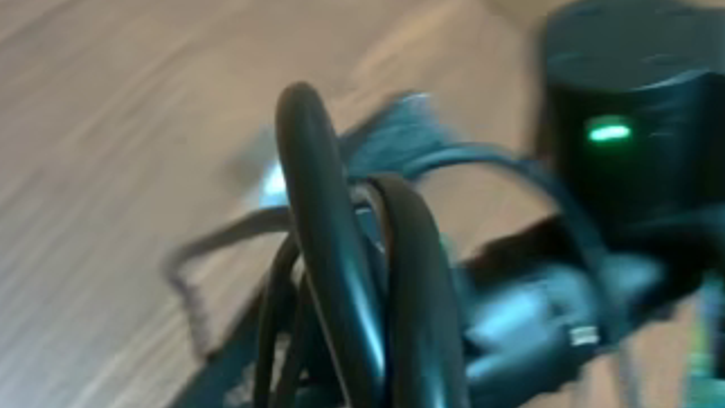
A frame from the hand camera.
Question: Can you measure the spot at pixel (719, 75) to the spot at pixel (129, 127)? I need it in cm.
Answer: 47.7

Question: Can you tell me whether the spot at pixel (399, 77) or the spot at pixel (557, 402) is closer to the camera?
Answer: spot at pixel (557, 402)

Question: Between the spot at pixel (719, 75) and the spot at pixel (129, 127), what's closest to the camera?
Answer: spot at pixel (719, 75)

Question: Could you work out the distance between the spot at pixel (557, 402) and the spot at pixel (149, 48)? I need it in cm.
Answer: 44.3

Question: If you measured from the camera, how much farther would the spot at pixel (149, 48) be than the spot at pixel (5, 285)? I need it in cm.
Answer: 15.2

